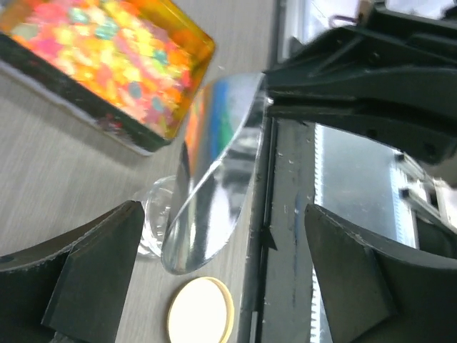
- required lateral move for the round cream lid: left
